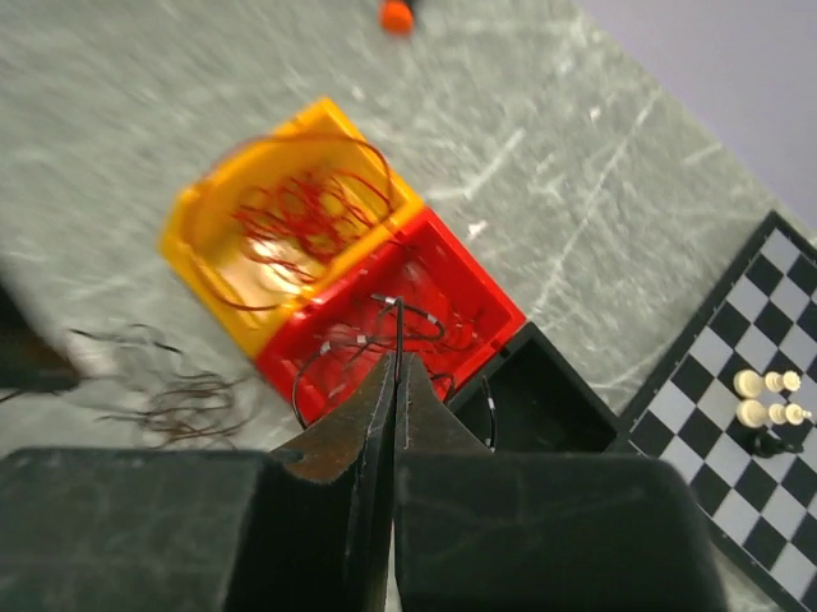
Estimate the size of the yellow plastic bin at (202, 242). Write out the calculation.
Actual size ≈ 17.6 cm
Edge pixels: (195, 294), (364, 146)
Size in the image = sqrt((364 - 195)^2 + (294 - 146)^2) = 225 px
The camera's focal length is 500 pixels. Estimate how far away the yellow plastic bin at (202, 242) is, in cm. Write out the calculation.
Distance from the camera = focal length * actual size / size in the image = 500 * 17.6 / 225 = 39.1 cm
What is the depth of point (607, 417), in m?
0.387
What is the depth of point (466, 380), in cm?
37.4
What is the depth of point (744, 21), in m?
0.461
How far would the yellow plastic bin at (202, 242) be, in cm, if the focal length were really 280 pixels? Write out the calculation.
Distance from the camera = focal length * actual size / size in the image = 280 * 17.6 / 225 = 21.9 cm
